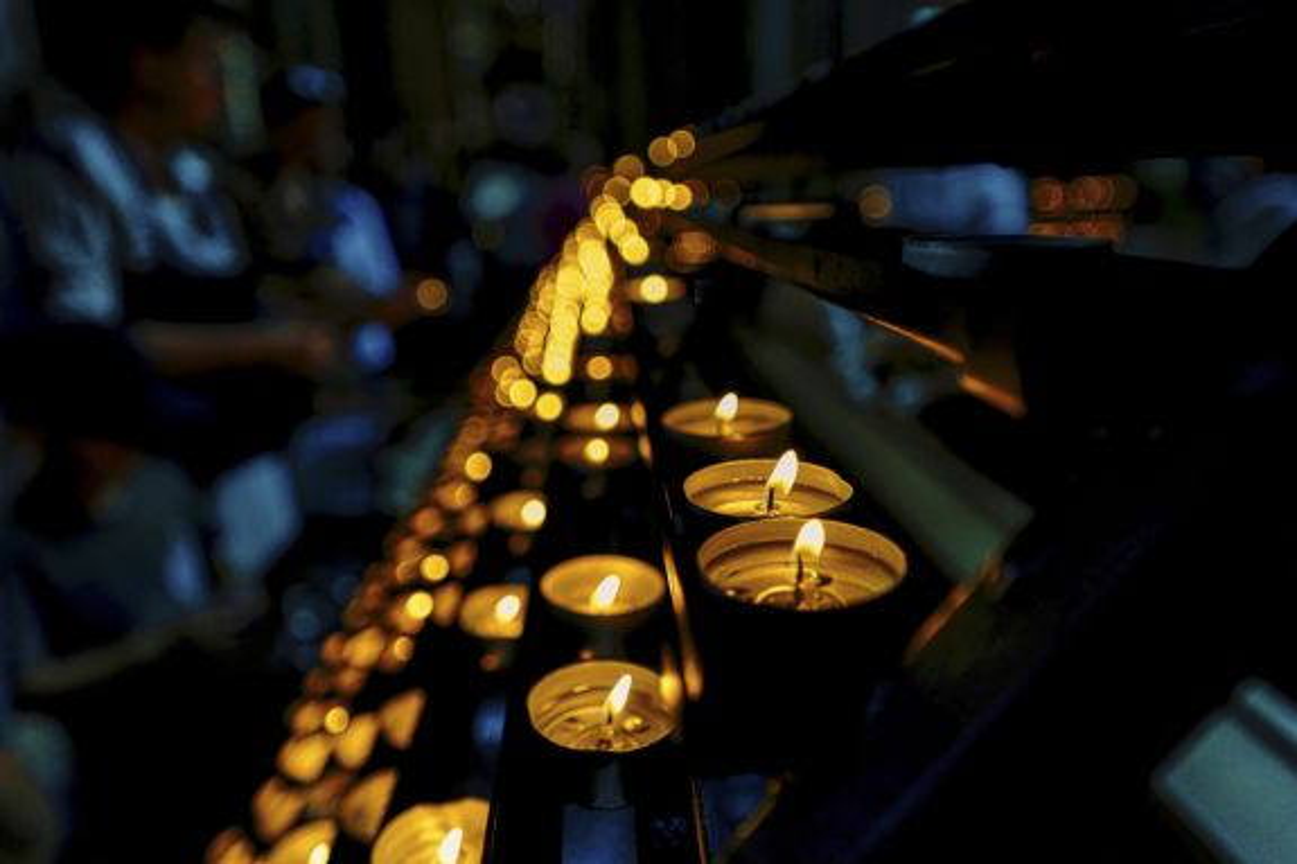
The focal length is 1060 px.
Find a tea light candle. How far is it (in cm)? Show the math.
Pixel: (801, 565)
Endpoints: (698, 560), (905, 567)
Size in pixels = √((905 − 698)² + (567 − 560)²) = 207 px
True size ≈ 3.8 cm
Depth = focal length × true size ÷ size in pixels = 1060 × 3.8 ÷ 207 = 19.5 cm
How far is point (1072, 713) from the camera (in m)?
0.111
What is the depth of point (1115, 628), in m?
0.109
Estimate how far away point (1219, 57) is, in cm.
13.4
